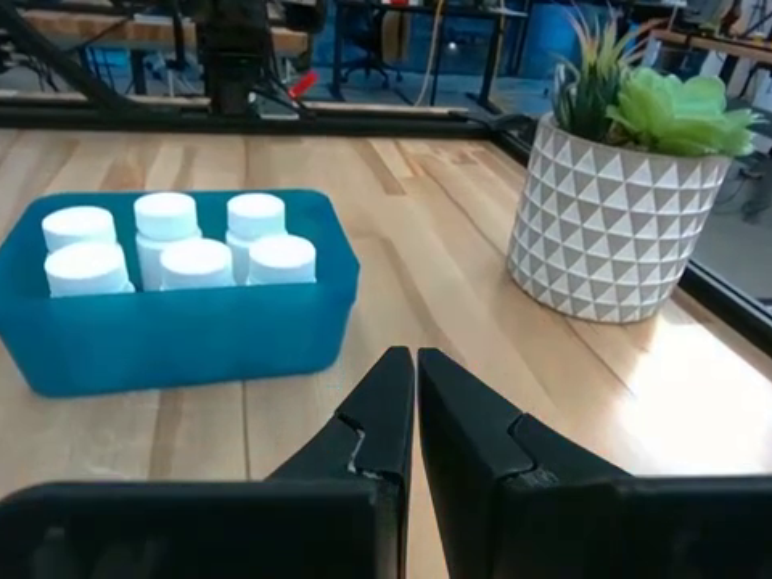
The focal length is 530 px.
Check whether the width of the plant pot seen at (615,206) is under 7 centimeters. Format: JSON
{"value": false}
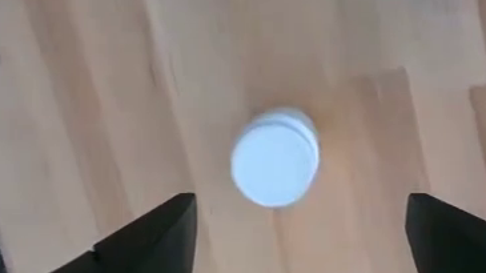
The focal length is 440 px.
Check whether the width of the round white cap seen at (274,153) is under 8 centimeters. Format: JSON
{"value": true}
